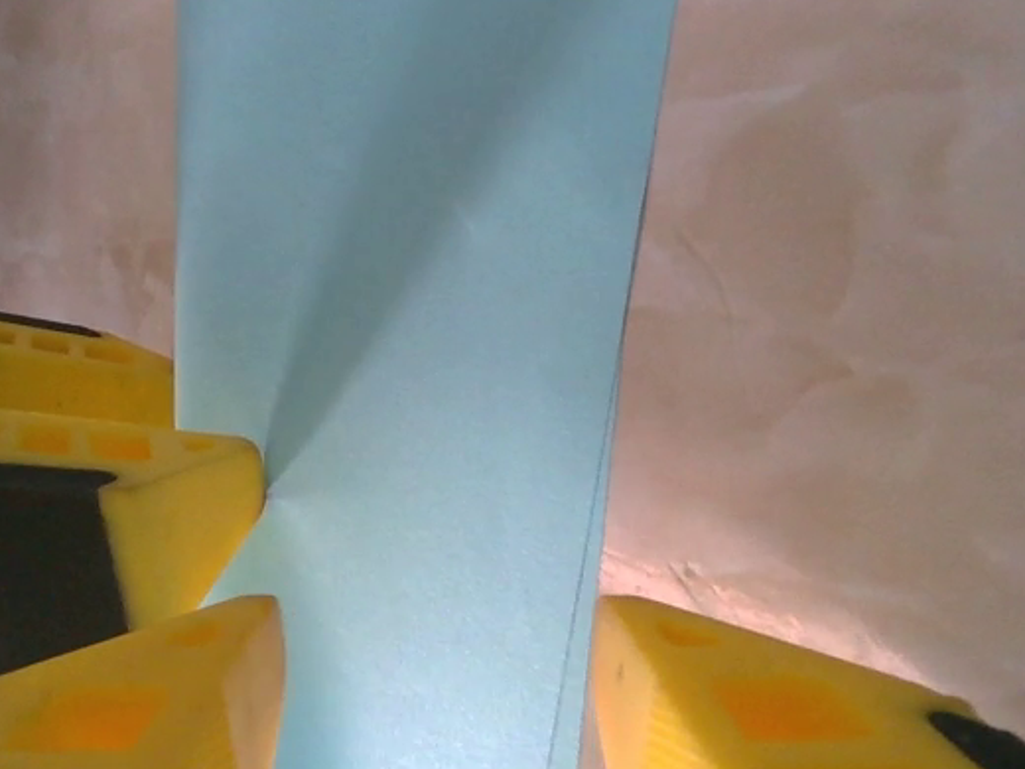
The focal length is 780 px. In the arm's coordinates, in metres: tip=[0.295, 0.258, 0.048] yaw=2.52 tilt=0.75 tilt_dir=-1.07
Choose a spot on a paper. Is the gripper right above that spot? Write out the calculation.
Paper: at (418, 105)
Spot straight below the gripper: (593, 537)
Offset right in the picture ≈ -0.033 m
Offset up in the picture ≈ 0.069 m
Picture right, in the arm's axes = (cos(yaw), sin(yaw)) = (cos(2.52), sin(2.52)) = (-0.813, 0.582)
Picture up, in the arm's axes = (-sin(yaw), cos(yaw)) = (-0.582, -0.813)
Move = offset right × picture right + offset up × picture up = -0.033 × (-0.813, 0.582) + 0.069 × (-0.582, -0.813) = (-0.013, -0.075) m
Target = tip + move = (0.295, 0.258) + (-0.013, -0.075) = (0.282, 0.183) m
Distance to move = √((-0.013)² + (-0.075)²) = 0.076 m
Lined up (within 0.02 m)? 0.076 ≥ 0.02, so no
